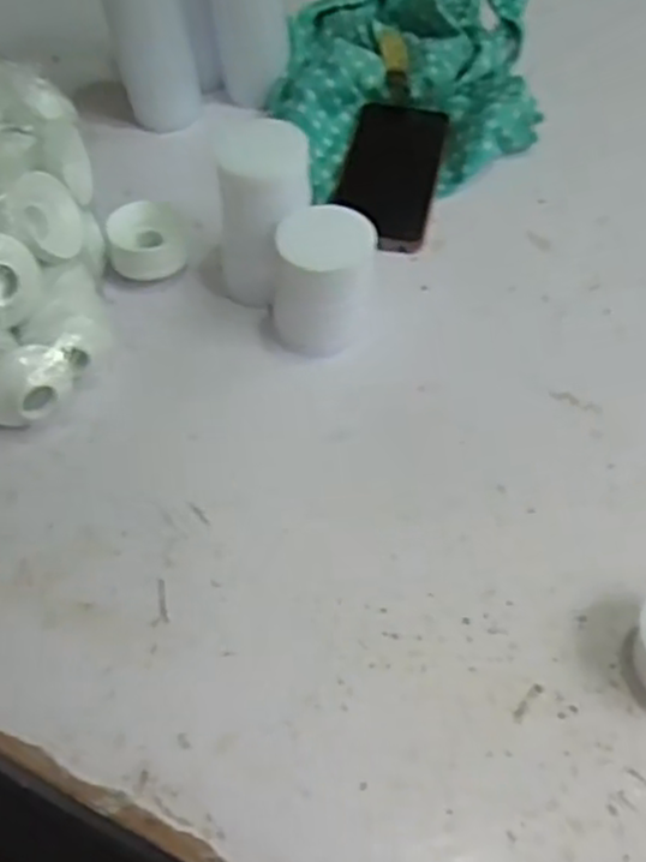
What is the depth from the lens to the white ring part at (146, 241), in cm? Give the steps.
Edge pixels: (106, 241), (187, 241)
True size across the view ≈ 5.8 cm
Apparent size = 187 - 106 = 81 px
Focal length ≈ 910 px
Distance from the camera = focal length * true size / apparent size = 910 * 5.8 / 81 = 65.2 cm
